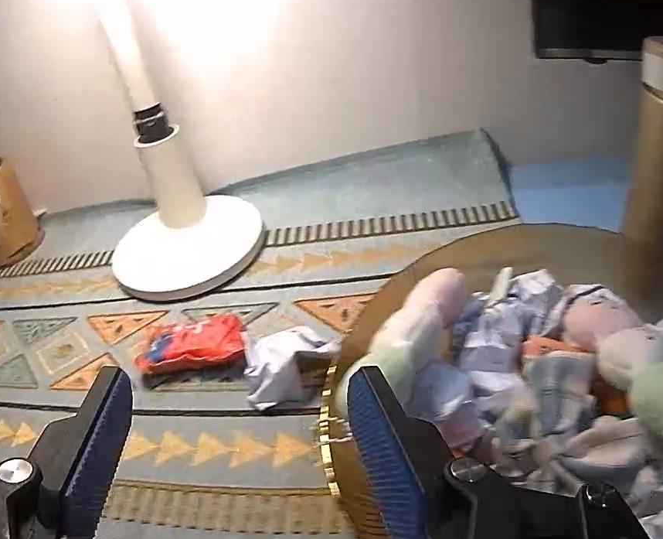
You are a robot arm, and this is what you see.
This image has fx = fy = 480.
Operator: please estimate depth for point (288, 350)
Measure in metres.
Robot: 0.312m
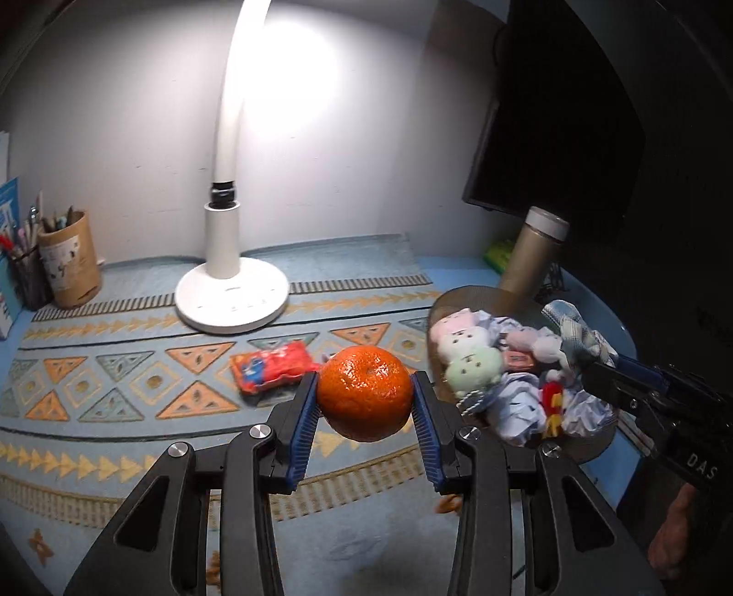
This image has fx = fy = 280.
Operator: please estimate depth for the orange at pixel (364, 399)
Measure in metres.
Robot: 0.097m
